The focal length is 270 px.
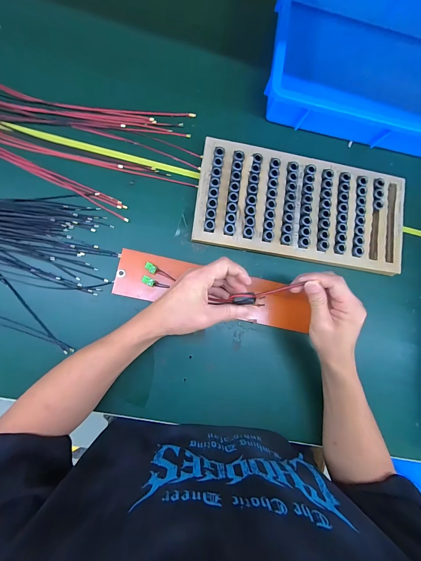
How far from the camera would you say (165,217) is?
0.437m

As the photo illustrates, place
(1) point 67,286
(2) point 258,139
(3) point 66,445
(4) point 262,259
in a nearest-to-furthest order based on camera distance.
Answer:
1. (3) point 66,445
2. (1) point 67,286
3. (4) point 262,259
4. (2) point 258,139

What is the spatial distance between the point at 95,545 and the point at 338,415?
318mm

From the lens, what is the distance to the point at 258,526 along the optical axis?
0.735 ft

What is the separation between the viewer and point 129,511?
0.235 m

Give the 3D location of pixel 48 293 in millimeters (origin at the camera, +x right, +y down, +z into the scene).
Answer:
(-240, 20, 396)

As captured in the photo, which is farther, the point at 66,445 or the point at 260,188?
the point at 260,188

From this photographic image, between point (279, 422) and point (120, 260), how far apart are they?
13.73 inches

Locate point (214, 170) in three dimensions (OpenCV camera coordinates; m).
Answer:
(0.006, -0.176, 0.426)

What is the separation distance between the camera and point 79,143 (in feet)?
1.414

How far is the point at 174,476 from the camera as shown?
0.275 metres

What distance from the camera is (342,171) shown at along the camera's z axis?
17.91 inches

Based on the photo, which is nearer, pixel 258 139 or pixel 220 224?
pixel 220 224

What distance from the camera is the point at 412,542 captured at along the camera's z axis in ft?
0.834

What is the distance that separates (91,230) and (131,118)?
0.201 m

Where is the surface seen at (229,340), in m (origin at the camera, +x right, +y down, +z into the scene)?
(0.030, 0.097, 0.432)

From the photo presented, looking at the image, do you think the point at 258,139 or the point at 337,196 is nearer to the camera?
the point at 337,196

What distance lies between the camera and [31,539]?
0.715 ft

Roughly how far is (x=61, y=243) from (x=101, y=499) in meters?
0.328

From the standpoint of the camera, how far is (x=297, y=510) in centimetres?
25.2

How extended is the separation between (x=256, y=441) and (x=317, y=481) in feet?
0.280

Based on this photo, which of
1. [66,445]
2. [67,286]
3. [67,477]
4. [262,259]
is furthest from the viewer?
[262,259]

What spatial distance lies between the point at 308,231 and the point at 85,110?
16.30 inches
